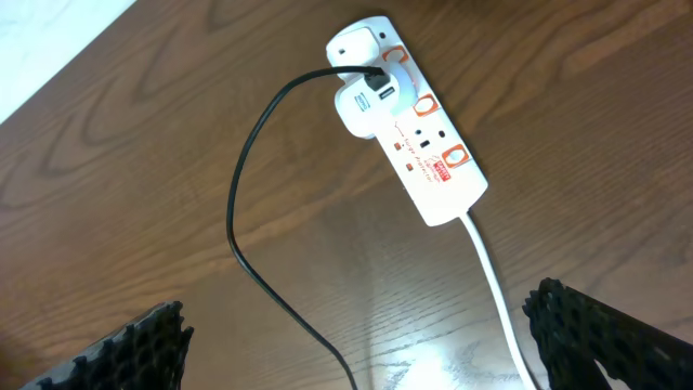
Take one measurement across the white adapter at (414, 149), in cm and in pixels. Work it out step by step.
Real size ≈ 20.5 cm
Edge pixels: (341, 31), (457, 217)
Size in the image = √((457 - 341)² + (217 - 31)²) = 219 px
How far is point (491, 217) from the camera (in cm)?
32.9
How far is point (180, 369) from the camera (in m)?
0.092
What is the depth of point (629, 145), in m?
0.295
